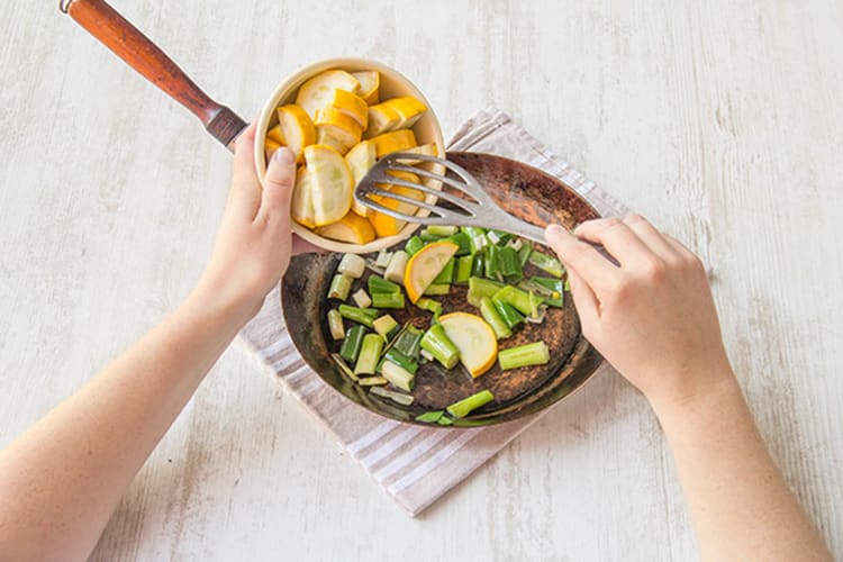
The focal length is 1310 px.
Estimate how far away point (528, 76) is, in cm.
123.7
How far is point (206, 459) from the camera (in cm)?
102.8
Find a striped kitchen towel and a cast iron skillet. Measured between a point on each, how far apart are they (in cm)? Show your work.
Striped kitchen towel: pixel (396, 441), depth ~ 102.6 cm
Cast iron skillet: pixel (432, 377), depth ~ 104.6 cm
Difference in the image plane ~ 5.6 cm
Depth difference = 104.6 - 102.6 = 2.0 cm
Distance = sqrt(difference in the image plane**2 + depth difference**2) = sqrt(5.6**2 + 2.0**2) = 5.9 cm
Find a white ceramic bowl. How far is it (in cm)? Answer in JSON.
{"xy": [386, 92], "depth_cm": 102.0}
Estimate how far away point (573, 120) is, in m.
1.214
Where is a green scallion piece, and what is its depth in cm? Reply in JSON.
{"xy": [470, 404], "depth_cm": 102.3}
